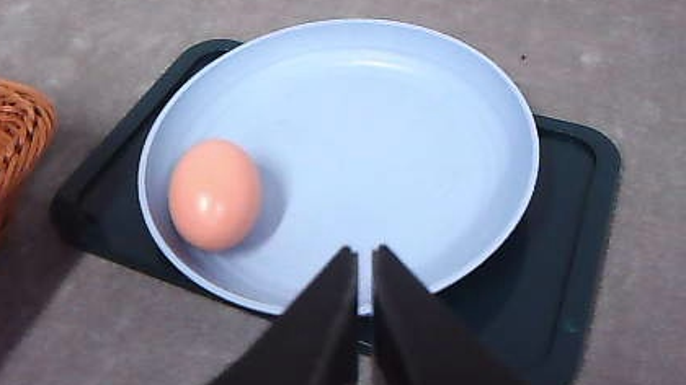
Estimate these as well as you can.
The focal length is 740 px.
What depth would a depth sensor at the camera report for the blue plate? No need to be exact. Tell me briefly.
I'd estimate 0.40 metres.
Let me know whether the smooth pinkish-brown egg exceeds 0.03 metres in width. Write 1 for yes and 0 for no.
1
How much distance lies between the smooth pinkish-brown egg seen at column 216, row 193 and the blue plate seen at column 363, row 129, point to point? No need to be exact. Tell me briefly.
~0.10 metres
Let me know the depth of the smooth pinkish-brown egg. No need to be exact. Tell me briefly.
The camera is 0.34 metres from the smooth pinkish-brown egg.
